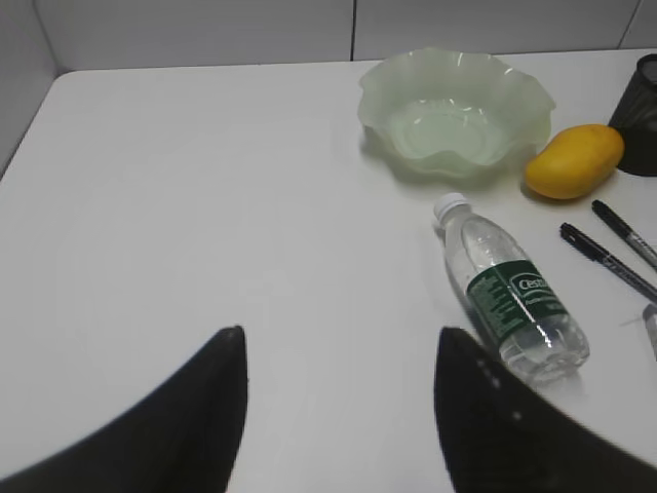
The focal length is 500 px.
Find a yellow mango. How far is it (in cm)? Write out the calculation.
Pixel: (585, 153)
Edges: (543, 194), (610, 127)
Span in pixels = sqrt((610 - 543)**2 + (194 - 127)**2) = 95 px
True span ~ 9.9 cm
Depth = focal length * true span / span in pixels = 500 * 9.9 / 95 = 52.1 cm
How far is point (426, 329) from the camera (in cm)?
40.9
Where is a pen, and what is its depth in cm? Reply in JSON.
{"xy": [587, 247], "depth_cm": 46.6}
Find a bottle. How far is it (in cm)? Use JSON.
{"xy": [541, 343], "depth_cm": 35.2}
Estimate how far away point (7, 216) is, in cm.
48.9
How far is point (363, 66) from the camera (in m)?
0.696
